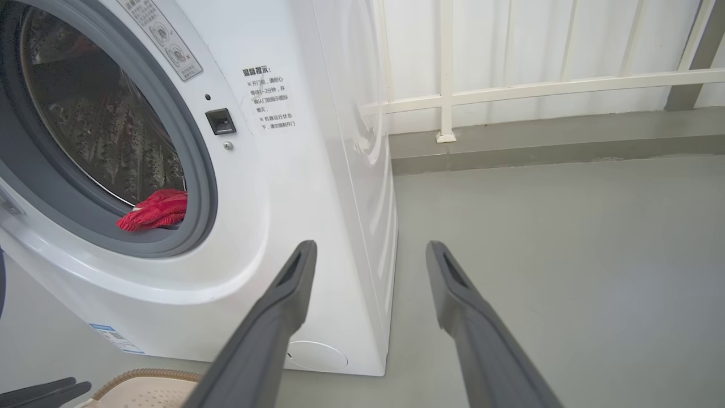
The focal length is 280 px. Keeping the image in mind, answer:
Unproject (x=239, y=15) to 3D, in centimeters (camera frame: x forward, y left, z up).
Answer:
(17.4, 7.8, 12.2)

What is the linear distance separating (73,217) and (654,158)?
1340mm

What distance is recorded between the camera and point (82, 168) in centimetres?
40.0

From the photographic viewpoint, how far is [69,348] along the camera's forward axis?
625 mm

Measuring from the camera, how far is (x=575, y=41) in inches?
32.94

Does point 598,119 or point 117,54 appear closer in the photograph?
point 117,54

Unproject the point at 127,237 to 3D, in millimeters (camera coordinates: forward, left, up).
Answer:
(379, 327, -45)

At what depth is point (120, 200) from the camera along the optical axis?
424mm

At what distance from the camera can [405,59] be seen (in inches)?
36.69

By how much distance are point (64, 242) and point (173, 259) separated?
0.179m

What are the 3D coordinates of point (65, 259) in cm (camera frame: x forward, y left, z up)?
(39.6, 44.4, -8.3)

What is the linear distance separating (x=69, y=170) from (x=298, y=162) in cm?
40.0

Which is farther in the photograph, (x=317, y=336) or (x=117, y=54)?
(x=317, y=336)

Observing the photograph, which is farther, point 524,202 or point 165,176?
point 524,202

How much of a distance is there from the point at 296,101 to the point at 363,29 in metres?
0.258

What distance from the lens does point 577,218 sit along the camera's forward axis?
0.663 meters

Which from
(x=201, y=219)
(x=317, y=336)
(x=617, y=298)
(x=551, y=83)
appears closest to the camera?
(x=201, y=219)

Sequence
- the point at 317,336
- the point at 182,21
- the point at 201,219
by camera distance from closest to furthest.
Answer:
the point at 182,21 → the point at 201,219 → the point at 317,336

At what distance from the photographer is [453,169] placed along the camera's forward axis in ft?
3.098

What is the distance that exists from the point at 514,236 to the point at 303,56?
0.647 metres

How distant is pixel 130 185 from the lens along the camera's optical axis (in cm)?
46.4

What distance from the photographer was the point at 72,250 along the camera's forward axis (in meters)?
0.392

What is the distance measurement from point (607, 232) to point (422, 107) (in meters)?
0.628
